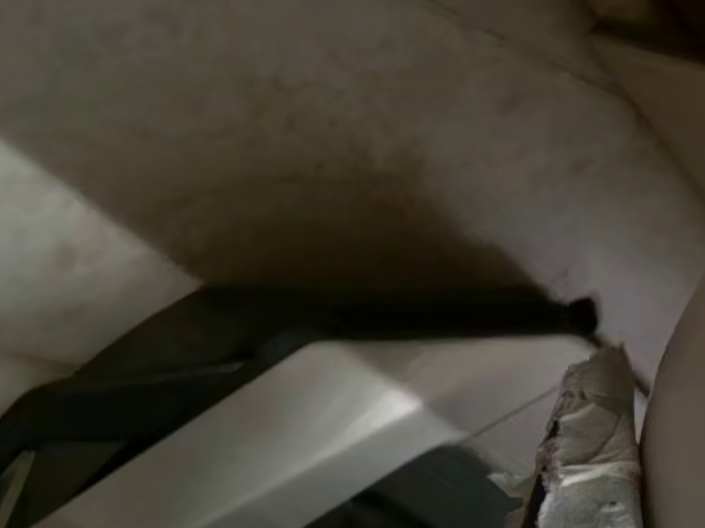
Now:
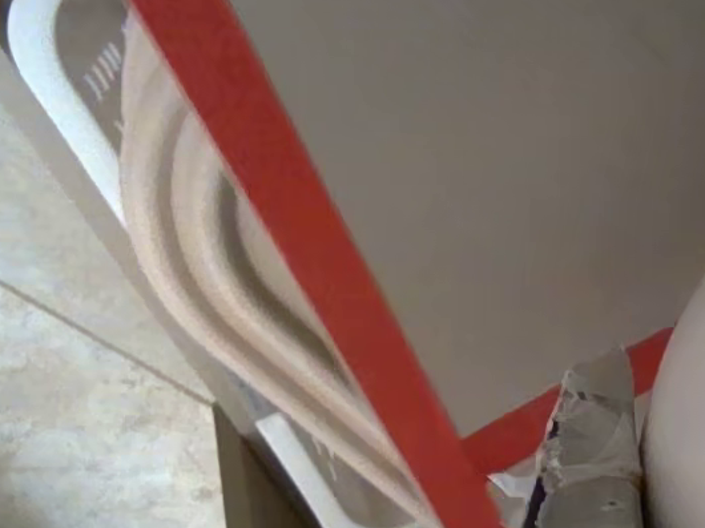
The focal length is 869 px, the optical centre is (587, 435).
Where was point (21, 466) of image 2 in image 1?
[432, 167]
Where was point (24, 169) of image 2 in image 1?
out of view
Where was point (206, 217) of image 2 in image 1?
out of view
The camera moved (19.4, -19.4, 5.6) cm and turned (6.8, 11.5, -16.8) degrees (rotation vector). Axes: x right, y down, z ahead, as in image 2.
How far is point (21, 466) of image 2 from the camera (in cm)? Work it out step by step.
In image 1: (432, 167)
Lens distortion: small
Corrected for the turn = (432, 167) rotated by (-6.8, -11.5, 16.8) degrees = (326, 206)
Disparity in x = 326 - 21 = 305 px
Pixels from centre = 326 - 587 = -261 px
Depth = (focal length * move right - pixels from centre * move ahead) / disparity = (869 * 19.4 - (-261) * 5.6) / 305 = (16858.6 - (-1461.6)) / 305 = 18320.2 / 305 = 60.1 cm
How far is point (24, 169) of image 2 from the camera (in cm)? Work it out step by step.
In image 1: out of view, so can't triangulate
Estimated depth: about 51.0 cm
